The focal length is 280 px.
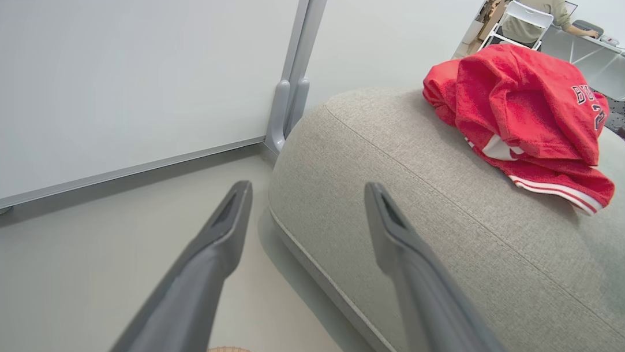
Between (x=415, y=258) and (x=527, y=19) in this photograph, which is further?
(x=527, y=19)

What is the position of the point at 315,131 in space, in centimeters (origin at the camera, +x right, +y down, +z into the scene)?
(0.6, -6.5, 41.2)

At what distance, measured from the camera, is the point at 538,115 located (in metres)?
0.315

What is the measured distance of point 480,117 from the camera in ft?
1.102

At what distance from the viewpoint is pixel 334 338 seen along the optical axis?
48.4cm

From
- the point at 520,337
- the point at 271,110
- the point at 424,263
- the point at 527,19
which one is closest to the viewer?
the point at 424,263

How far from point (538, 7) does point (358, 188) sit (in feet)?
10.484

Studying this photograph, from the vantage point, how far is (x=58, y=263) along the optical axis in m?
0.427

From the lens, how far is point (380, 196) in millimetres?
100

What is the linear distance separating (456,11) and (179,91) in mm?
1068

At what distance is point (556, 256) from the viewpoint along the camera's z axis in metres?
0.283

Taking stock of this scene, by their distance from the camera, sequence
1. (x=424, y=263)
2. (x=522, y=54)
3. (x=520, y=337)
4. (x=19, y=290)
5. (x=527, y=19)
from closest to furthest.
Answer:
1. (x=424, y=263)
2. (x=520, y=337)
3. (x=522, y=54)
4. (x=19, y=290)
5. (x=527, y=19)

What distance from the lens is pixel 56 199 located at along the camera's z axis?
19.94 inches

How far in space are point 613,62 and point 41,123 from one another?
13.189 ft

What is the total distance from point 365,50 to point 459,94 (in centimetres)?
54.2

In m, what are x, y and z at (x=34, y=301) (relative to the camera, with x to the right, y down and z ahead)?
(-0.405, 0.184, 0.378)

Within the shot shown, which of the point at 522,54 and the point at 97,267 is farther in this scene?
the point at 97,267

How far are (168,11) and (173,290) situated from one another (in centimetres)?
48.3

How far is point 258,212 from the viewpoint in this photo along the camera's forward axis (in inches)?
25.34

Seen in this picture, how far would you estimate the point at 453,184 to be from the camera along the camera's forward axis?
0.331 metres

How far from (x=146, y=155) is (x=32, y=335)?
32.6cm

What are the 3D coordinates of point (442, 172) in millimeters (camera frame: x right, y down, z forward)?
(154, -4, 339)

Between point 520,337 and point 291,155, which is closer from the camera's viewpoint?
point 520,337
